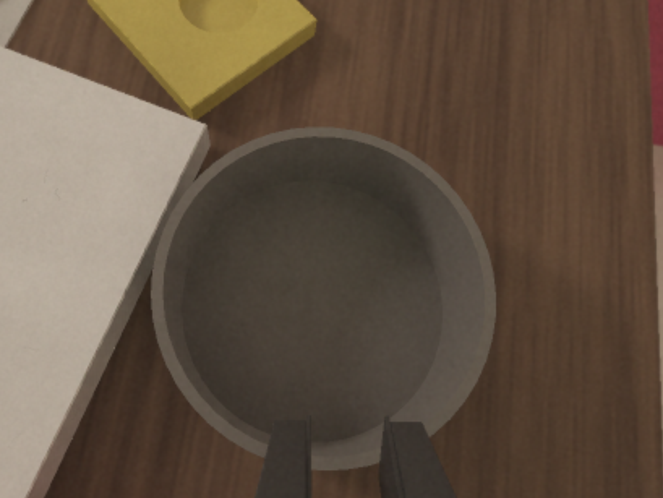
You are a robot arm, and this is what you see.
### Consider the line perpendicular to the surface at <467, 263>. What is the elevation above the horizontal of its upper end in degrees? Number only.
1

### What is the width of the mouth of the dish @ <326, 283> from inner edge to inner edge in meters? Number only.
0.085

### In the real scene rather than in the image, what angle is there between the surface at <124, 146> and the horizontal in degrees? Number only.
0

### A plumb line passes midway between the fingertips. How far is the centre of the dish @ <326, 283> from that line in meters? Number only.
0.038

